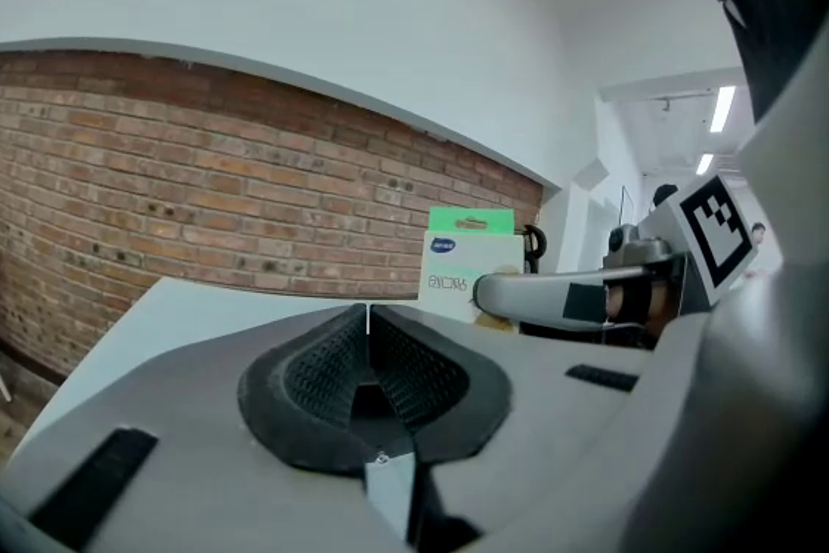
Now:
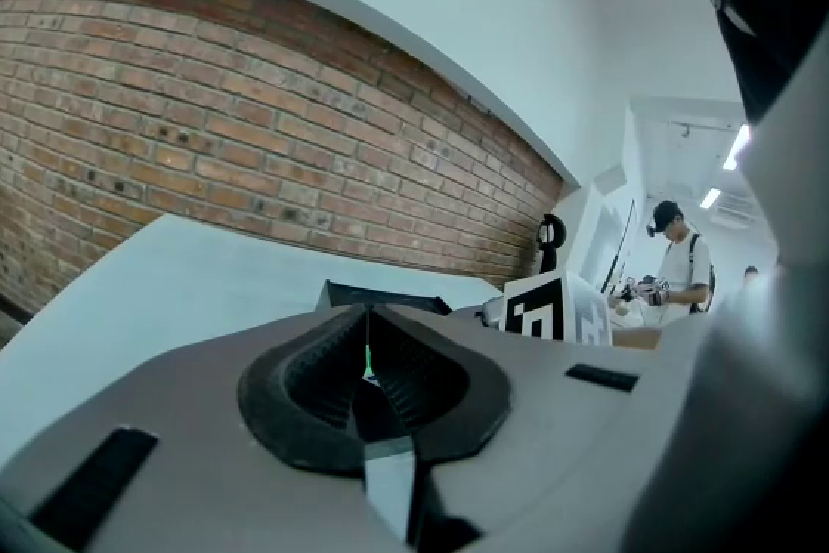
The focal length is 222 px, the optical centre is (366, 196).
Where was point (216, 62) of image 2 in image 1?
[187, 143]
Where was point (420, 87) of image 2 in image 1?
[374, 133]
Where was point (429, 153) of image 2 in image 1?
[392, 191]
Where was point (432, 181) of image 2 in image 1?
[399, 216]
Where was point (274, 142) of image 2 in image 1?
[246, 206]
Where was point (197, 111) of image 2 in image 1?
[177, 187]
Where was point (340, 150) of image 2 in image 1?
[306, 203]
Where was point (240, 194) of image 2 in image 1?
[223, 254]
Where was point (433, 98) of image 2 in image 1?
[389, 139]
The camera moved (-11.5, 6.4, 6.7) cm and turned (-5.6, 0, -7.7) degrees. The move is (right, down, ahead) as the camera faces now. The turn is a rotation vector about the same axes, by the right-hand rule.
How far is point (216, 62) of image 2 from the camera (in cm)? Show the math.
In image 1: (187, 143)
Lens distortion: too large to triangulate
Depth by eye ≈ 46.1 cm
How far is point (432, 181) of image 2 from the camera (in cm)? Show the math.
In image 1: (399, 216)
Lens distortion: small
Without the rotation = (399, 216) rotated by (5.6, 0, 7.7) degrees = (397, 199)
Disparity in x = 397 - 432 = -35 px
Pixels from centre = 397 - 366 = 31 px
Depth = (focal length * move right - pixels from centre * move ahead) / disparity = (222 * (-11.5) - 31 * 6.7) / (-35) = (-2553 - 207.7) / (-35) = -2760.7 / (-35) = 78.9 cm
